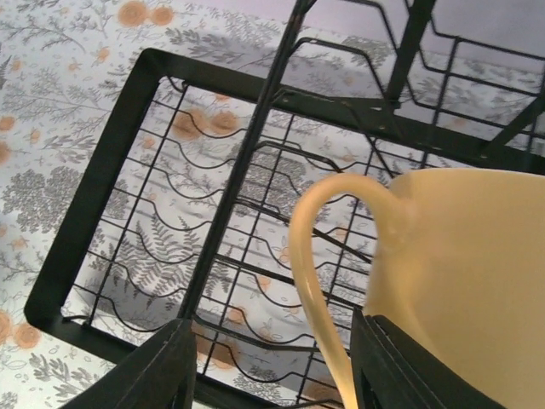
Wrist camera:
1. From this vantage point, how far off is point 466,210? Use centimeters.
11.0
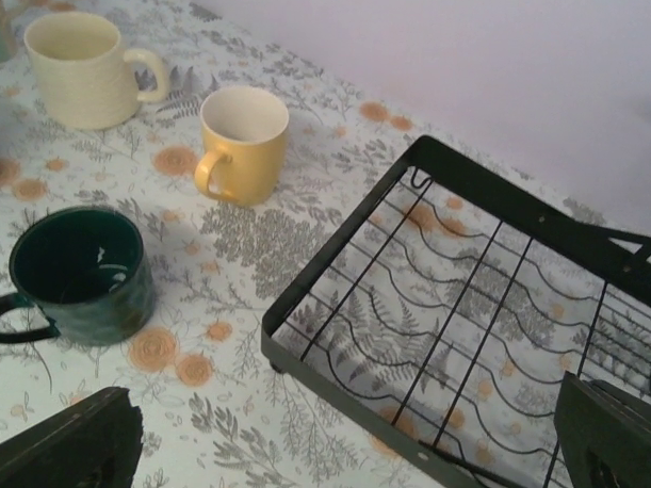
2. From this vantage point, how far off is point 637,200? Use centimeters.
52.8
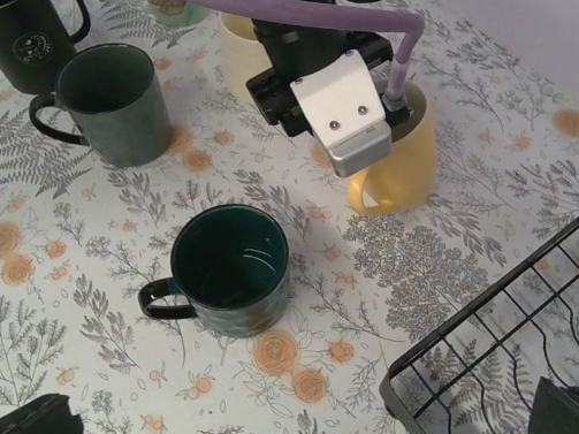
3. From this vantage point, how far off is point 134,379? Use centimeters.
41.1
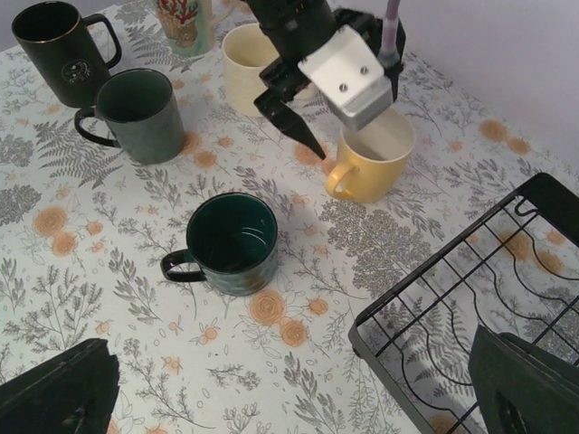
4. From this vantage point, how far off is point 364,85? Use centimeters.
28.8
